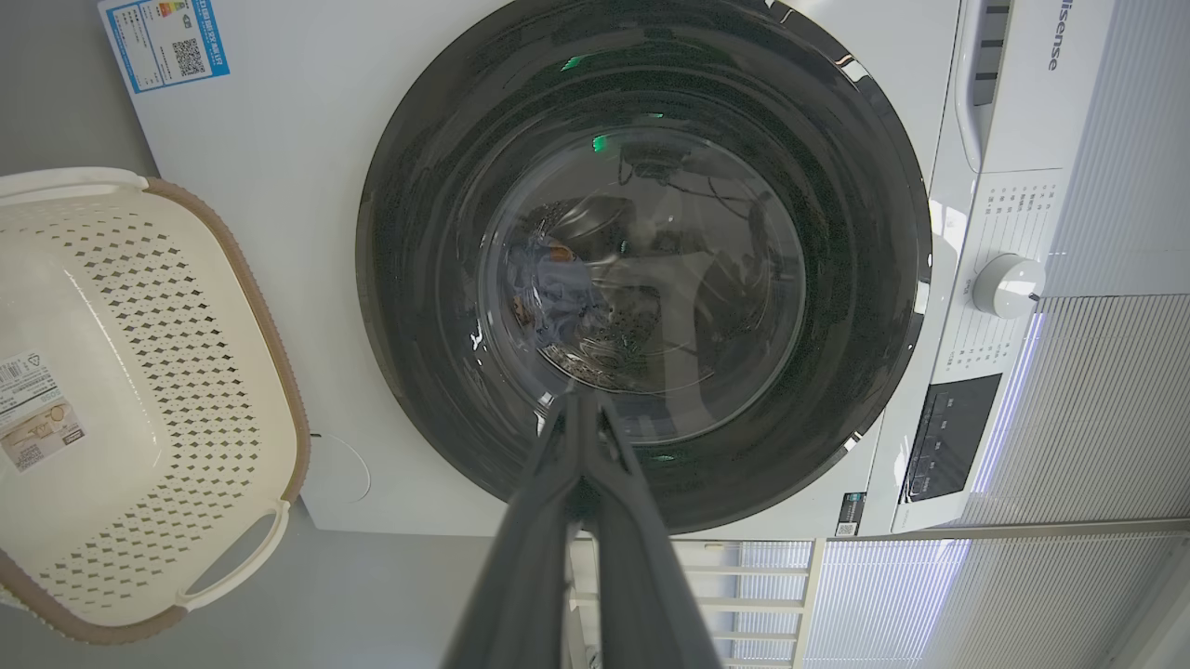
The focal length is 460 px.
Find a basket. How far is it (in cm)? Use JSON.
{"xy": [154, 435], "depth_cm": 39.2}
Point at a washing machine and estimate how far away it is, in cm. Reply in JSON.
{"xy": [626, 198], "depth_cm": 37.8}
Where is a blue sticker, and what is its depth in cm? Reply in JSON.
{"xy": [167, 31], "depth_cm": 34.3}
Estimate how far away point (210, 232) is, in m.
0.334
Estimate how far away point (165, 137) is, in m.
0.378
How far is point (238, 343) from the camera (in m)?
0.380
